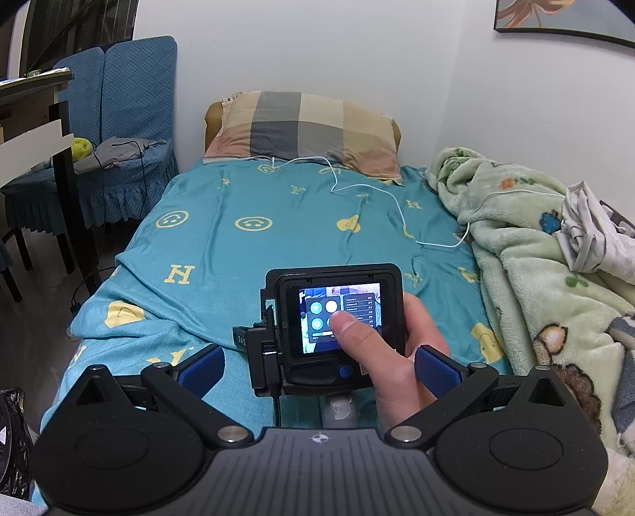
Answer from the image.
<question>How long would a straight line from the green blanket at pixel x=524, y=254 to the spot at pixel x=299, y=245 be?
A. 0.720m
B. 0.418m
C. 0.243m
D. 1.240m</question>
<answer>B</answer>
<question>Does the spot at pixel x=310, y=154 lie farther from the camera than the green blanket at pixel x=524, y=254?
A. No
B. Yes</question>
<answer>B</answer>
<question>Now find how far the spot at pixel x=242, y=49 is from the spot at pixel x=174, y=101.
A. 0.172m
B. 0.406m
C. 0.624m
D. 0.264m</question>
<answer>B</answer>
